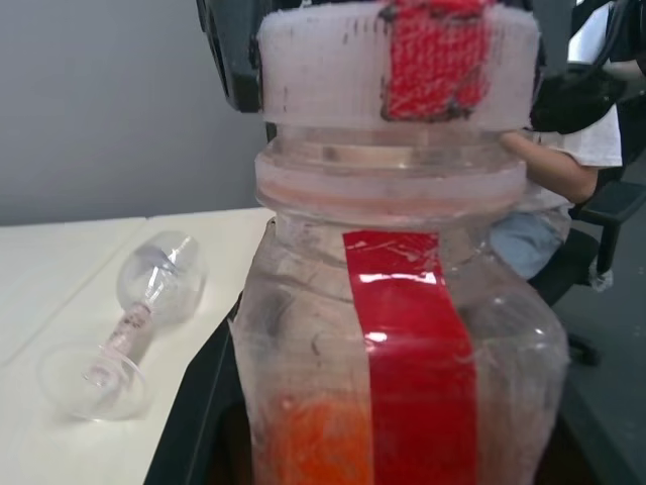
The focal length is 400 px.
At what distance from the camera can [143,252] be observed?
34.4cm

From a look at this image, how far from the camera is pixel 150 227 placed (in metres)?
0.547

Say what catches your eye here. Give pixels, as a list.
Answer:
- wine glass (136,322)
- drink (323,444)

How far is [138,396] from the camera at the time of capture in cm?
27.5

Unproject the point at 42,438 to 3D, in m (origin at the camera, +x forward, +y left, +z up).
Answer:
(0.252, 0.180, -0.124)

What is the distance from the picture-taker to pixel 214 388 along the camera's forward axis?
0.061 m

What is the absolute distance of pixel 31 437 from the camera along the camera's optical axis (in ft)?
0.830

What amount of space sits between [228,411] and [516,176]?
0.198 feet

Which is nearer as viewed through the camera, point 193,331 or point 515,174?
point 515,174

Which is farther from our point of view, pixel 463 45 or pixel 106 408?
pixel 106 408

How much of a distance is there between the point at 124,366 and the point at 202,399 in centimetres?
28.2

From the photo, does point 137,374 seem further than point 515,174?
Yes

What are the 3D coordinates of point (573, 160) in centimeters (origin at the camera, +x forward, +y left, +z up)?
(81.7, -51.9, 17.5)

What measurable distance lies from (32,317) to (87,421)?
0.175 meters

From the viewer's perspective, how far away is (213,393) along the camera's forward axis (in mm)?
61

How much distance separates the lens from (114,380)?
0.289 metres

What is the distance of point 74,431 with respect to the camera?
0.831ft

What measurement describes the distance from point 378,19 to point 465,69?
0.016 m
